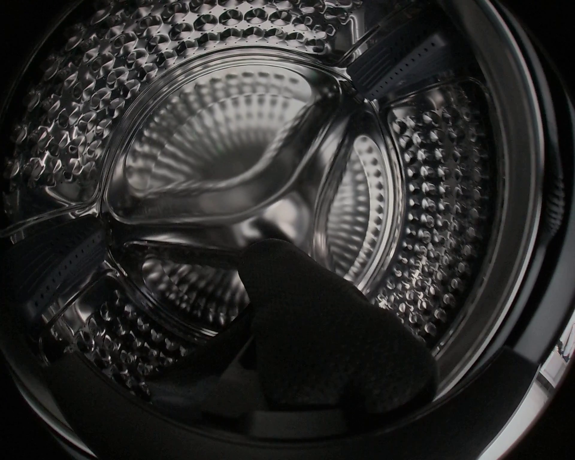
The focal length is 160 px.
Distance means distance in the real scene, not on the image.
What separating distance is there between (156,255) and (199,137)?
16.1 centimetres

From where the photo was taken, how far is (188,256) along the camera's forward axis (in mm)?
173

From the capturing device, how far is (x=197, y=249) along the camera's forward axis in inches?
6.69

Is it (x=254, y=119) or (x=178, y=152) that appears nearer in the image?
(x=178, y=152)

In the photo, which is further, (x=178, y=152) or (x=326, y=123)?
(x=326, y=123)

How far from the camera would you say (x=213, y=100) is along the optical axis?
122 millimetres

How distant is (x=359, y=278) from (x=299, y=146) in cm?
24.4

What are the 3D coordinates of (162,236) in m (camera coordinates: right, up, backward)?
(-0.154, -0.008, -0.159)

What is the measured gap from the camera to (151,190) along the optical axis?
0.148m

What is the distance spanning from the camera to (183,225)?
6.34 inches

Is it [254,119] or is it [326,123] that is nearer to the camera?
[254,119]

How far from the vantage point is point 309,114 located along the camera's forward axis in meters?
0.175

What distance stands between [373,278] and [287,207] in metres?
0.222

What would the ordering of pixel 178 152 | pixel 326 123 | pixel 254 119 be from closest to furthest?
1. pixel 178 152
2. pixel 254 119
3. pixel 326 123

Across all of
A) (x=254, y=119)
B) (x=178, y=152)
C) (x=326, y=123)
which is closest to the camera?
(x=178, y=152)

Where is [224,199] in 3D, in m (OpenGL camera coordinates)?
(-0.070, 0.034, -0.163)

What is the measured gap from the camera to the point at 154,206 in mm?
152

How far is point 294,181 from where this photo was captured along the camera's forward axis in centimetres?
17.4

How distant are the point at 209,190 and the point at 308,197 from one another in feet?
0.371

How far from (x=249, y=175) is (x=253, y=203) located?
3.2 centimetres

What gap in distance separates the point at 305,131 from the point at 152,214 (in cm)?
21.6

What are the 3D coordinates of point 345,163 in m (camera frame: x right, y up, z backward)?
(0.082, 0.095, -0.202)

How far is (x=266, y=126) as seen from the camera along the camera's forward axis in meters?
0.158
